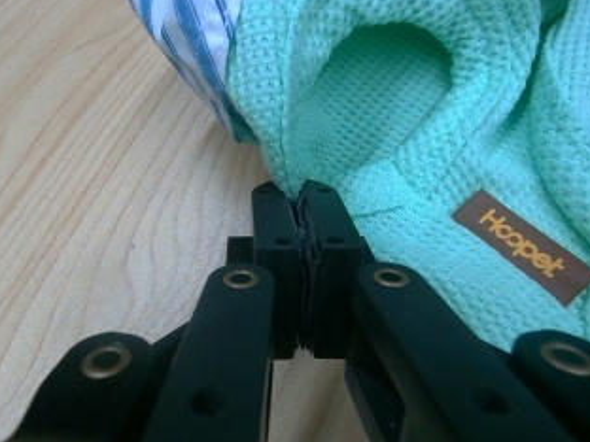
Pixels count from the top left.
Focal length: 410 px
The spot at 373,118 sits 108 mm from the camera.
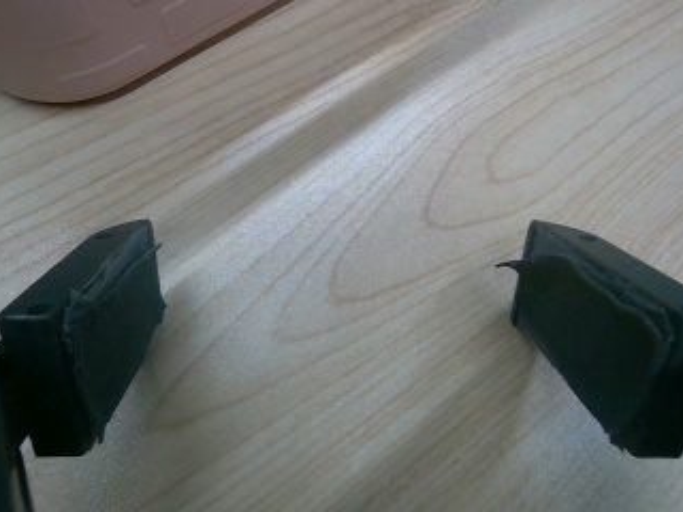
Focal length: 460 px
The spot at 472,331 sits 103 mm from the camera.
